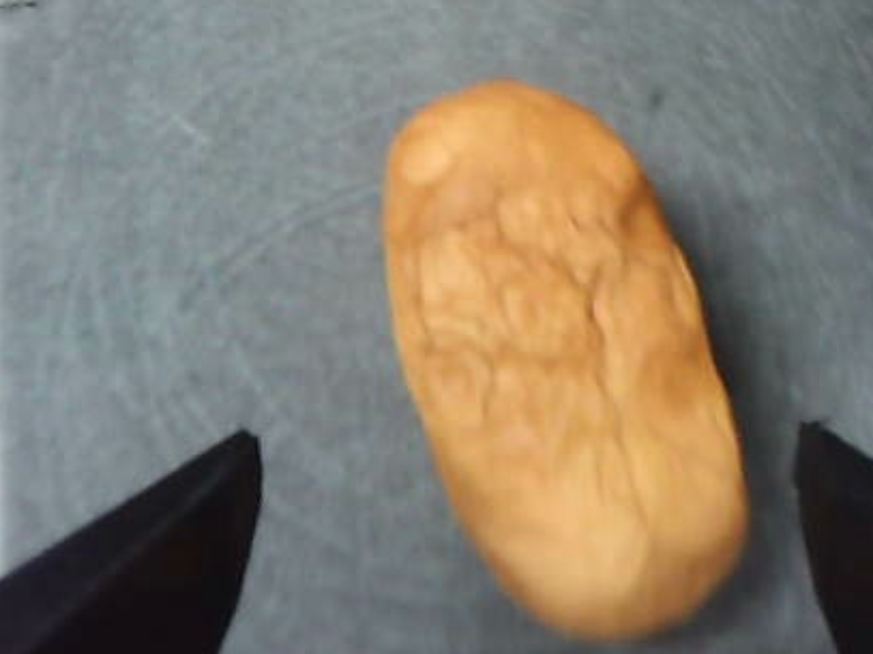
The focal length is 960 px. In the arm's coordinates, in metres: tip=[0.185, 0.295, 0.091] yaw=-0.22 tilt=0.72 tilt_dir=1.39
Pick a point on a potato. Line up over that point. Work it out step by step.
Potato: at (565, 348)
Going straight down, the gripper lands at: (537, 479)
Offset right in the picture: about 0.004 m
Offset up in the picture: about 0.019 m
Picture right, in the arm's axes = (cos(yaw), sin(yaw)) = (cos(-0.22), sin(-0.22)) = (0.976, -0.218)
Picture up, in the arm's axes = (-sin(yaw), cos(yaw)) = (0.218, 0.976)
Move = offset right * picture right + offset up * picture up = 0.004 * (0.976, -0.218) + 0.019 * (0.218, 0.976) = (0.008, 0.018) m
New position = tip + move = (0.185, 0.295) + (0.008, 0.018) = (0.193, 0.313) m
Distance to move = sqrt(0.008^2 + 0.018^2) = 0.01970 m
Lined up before the move (within 0.02 m)? 0.01970 < 0.02, so yes
